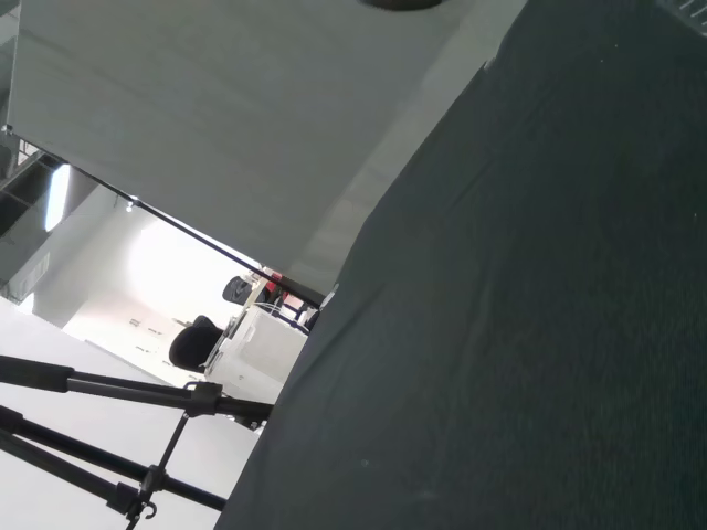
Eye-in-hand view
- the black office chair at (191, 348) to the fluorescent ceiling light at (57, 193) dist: 5491 mm
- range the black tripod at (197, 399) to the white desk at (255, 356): 2024 mm
